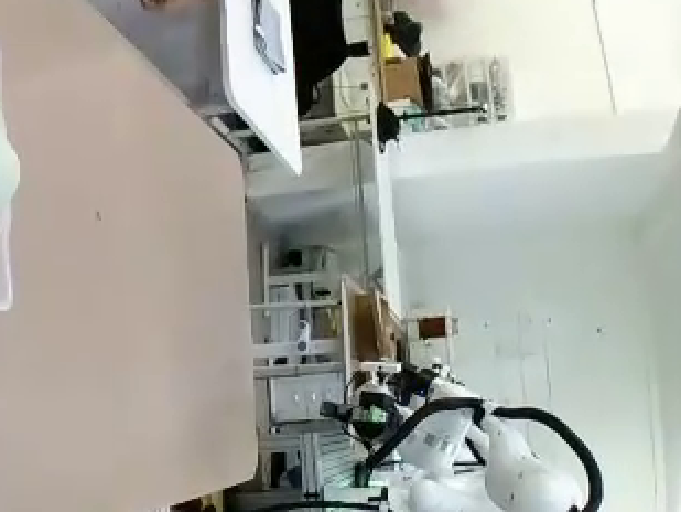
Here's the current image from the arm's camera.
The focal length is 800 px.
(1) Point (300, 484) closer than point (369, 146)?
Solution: yes
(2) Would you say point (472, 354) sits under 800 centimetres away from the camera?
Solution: yes
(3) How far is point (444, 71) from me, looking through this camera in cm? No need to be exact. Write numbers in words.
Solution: four hundred ninety-one centimetres
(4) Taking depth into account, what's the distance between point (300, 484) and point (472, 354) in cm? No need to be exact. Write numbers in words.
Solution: two hundred seventy-seven centimetres
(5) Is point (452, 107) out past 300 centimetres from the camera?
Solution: yes
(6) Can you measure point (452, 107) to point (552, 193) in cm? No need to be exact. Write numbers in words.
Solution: eighty-two centimetres
